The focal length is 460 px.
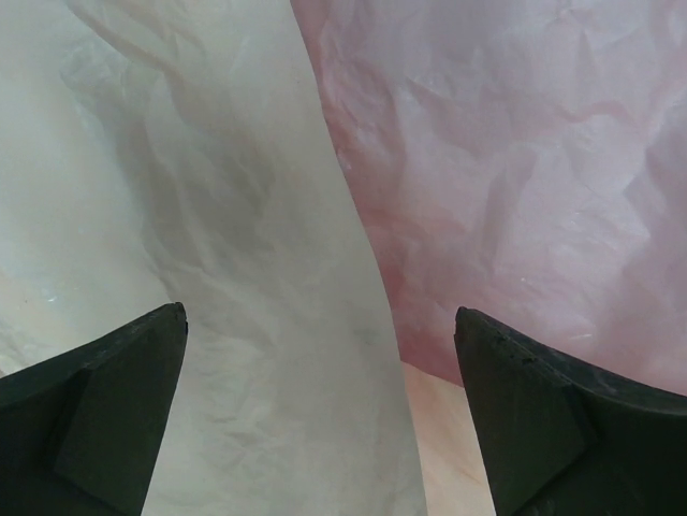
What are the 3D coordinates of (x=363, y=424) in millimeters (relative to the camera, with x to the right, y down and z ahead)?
(9, 76, 211)

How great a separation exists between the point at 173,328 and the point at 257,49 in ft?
0.357

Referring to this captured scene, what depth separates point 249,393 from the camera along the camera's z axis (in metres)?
0.210

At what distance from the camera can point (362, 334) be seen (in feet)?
0.657

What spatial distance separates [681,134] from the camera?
16.1 cm

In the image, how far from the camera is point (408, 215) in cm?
18.3

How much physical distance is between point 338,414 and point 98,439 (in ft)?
0.440

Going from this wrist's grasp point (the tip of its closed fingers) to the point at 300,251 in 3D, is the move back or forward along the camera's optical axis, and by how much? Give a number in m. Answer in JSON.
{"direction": "forward", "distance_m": 0.044}

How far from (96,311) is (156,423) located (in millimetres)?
106

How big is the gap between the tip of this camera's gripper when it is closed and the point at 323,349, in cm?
5.9

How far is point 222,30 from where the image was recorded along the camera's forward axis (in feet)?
0.567

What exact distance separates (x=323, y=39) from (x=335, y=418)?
0.161 metres

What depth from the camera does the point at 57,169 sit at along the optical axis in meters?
0.185

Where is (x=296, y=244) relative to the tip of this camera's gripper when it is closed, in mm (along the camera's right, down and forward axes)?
(-11, -24, 43)

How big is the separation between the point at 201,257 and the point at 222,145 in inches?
1.90

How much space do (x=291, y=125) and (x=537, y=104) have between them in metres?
0.090

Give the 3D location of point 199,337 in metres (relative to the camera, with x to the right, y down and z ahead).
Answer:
(-0.064, 0.035, 0.204)

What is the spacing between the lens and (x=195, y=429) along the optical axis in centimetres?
21.3

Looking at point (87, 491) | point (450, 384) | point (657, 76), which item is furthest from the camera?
point (450, 384)

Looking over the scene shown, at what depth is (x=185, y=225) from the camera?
0.635 feet

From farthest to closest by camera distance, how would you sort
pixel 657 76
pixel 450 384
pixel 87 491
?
1. pixel 450 384
2. pixel 657 76
3. pixel 87 491

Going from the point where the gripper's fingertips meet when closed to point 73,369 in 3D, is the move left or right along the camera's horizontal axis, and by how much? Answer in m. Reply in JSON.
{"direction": "left", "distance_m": 0.045}

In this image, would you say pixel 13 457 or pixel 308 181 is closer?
pixel 13 457

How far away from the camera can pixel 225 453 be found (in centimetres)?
21.7

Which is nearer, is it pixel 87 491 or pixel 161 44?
pixel 87 491

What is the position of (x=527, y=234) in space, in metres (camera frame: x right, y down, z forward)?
(0.070, -0.009, 0.180)

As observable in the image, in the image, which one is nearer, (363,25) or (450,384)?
(363,25)
